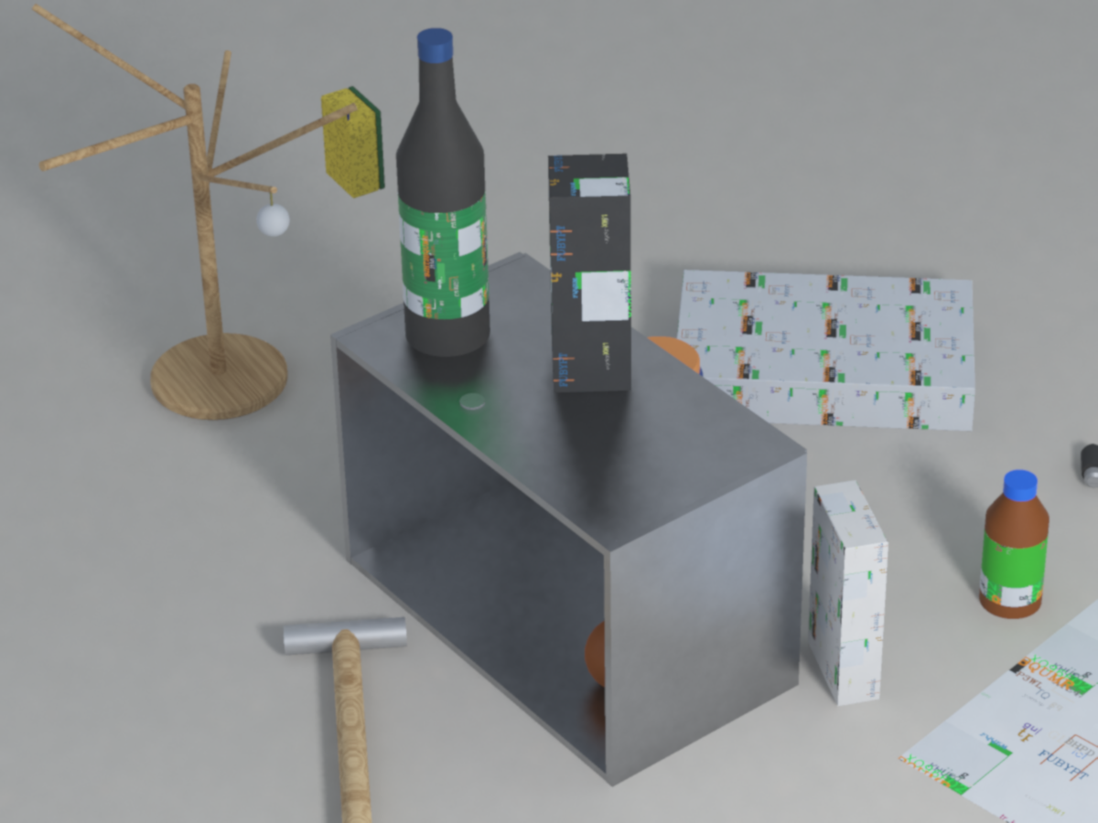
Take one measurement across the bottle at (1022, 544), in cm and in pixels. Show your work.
Actual span ~ 5.5 cm
Endpoints: (984, 541), (1046, 546)
Span in pixels = sqrt((1046 - 984)**2 + (546 - 541)**2) = 62 px
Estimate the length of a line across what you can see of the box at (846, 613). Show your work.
Actual span ~ 20.0 cm
Endpoints: (843, 704), (852, 481)
Span in pixels = sqrt((852 - 843)**2 + (704 - 481)**2) = 223 px
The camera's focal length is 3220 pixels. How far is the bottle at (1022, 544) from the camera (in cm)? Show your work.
Distance = focal length * actual span / span in pixels = 3220 * 5.5 / 62 = 285.6 cm
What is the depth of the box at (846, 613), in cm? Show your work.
Distance = focal length * actual span / span in pixels = 3220 * 20.0 / 223 = 288.8 cm
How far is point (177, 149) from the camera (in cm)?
362.3
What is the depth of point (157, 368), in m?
3.25
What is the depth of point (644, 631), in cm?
268.8
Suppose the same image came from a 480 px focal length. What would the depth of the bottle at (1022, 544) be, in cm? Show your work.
Distance = focal length * actual span / span in pixels = 480 * 5.5 / 62 = 42.6 cm
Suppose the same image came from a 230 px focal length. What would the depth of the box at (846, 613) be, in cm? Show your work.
Distance = focal length * actual span / span in pixels = 230 * 20.0 / 223 = 20.6 cm
